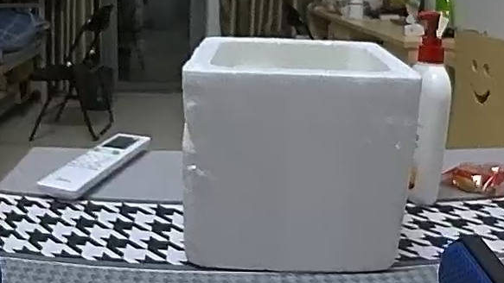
1. Could you tell me the width of the white foam box at (298, 148)?
a) 40.2 cm
b) 16.8 cm
c) 26.0 cm
d) 10.9 cm
b
2. What distance separates the white remote at (73, 179) from the camera?
a) 97.2 cm
b) 52.9 cm
b
3. How far would I have to move to get from the white foam box at (298, 148) to the white remote at (73, 179) in a straight line?
a) 26.4 cm
b) 12.6 cm
a
